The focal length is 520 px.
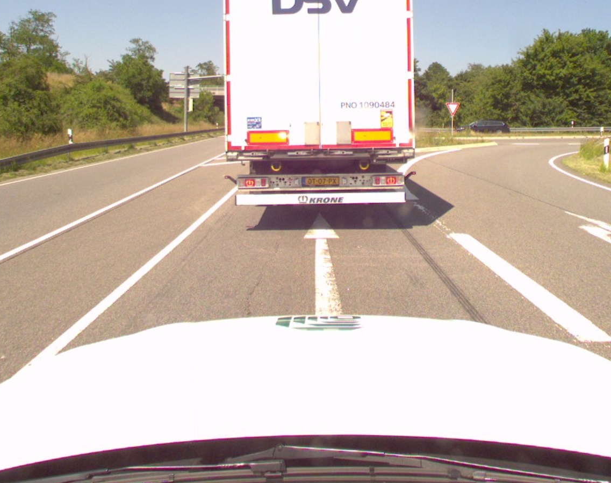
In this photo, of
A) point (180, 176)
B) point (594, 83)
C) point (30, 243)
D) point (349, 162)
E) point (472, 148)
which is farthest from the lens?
point (594, 83)

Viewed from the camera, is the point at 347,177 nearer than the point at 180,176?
Yes

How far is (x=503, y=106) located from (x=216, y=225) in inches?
2051

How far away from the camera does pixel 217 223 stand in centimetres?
798

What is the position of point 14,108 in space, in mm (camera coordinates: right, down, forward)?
(-14644, -6573, 25589)

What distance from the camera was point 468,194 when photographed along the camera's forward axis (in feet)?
34.4

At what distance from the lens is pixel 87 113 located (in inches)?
1298

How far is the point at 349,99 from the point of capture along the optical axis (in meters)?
7.12

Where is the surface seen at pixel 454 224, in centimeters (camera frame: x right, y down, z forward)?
(216, -28, 764)

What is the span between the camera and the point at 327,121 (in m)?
7.32

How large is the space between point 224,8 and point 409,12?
2537 mm

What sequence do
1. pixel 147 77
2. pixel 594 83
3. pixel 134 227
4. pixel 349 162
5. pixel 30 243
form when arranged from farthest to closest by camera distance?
pixel 147 77, pixel 594 83, pixel 349 162, pixel 134 227, pixel 30 243

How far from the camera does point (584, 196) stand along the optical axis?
1044 cm

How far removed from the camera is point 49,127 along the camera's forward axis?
2714 cm

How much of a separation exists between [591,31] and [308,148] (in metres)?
56.3

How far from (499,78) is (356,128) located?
2004 inches

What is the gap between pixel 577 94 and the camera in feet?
157

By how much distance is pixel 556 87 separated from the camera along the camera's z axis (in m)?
50.0

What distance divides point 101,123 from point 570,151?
27533mm

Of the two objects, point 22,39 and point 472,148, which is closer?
point 472,148

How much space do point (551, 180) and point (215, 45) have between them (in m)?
10.1

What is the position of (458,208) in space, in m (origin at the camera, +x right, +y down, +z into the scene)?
(2.60, -0.57, 8.94)
